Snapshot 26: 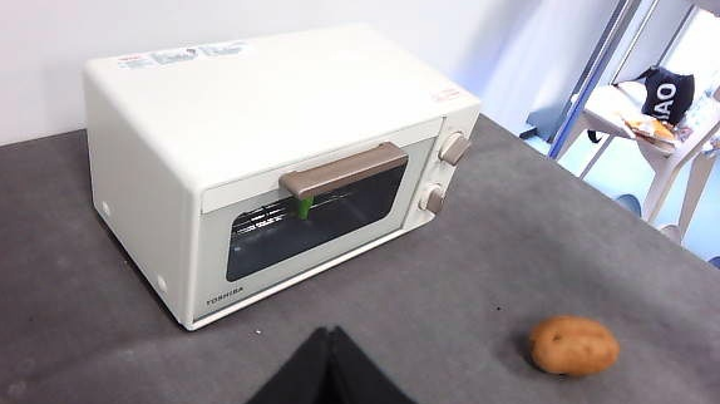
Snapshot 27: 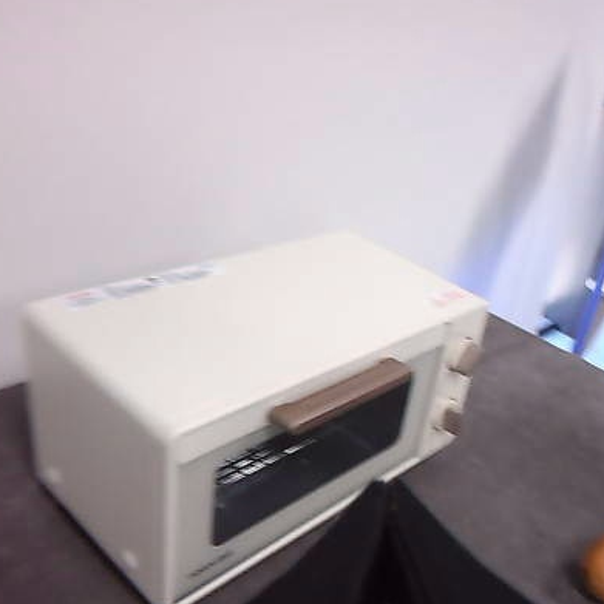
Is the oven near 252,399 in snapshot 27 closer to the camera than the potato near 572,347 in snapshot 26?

Yes.

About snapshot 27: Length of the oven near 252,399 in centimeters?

40.3cm.

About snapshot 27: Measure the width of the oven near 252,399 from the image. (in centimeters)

26.9cm.

